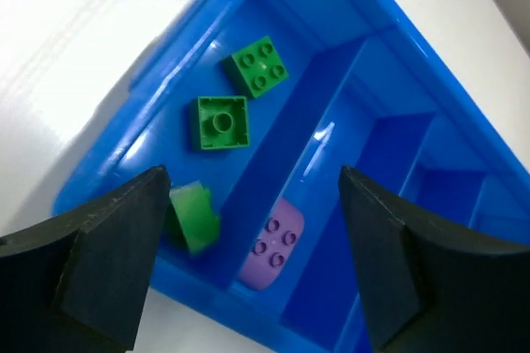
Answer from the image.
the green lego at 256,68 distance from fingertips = 4.1 in.
